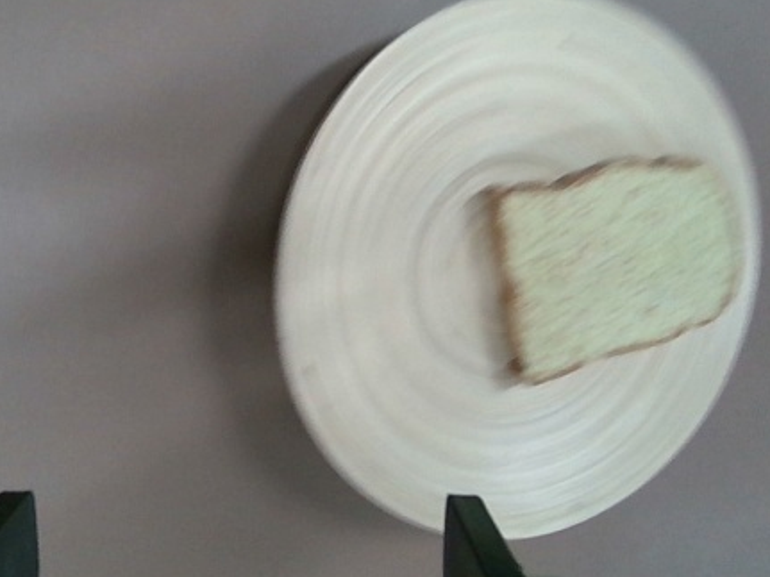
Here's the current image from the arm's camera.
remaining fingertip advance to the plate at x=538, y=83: 23.6 cm
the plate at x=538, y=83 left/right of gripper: right
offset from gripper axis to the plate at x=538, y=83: right: 15.2 cm, then up: 14.9 cm
